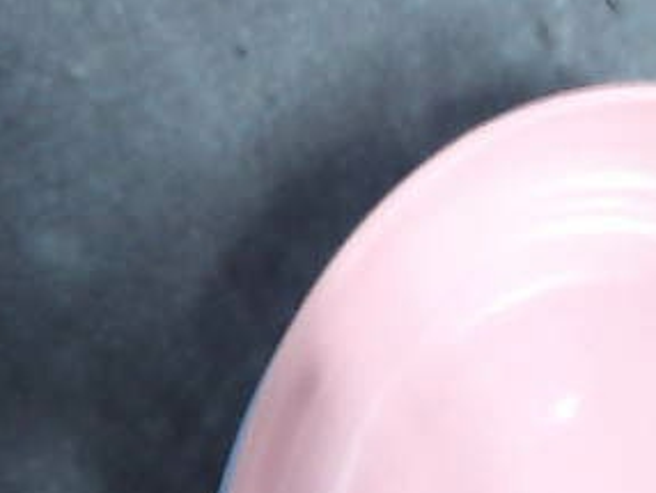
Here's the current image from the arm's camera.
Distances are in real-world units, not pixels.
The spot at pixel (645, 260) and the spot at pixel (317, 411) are 8.7 cm apart.
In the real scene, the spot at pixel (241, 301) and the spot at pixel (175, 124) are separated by 3.7 cm, point to point.
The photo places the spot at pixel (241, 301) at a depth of 19.9 cm.
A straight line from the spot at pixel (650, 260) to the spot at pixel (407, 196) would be 7.3 cm long.
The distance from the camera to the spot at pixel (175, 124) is 20.5 cm.
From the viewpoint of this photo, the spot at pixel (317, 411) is 17.4 cm away.
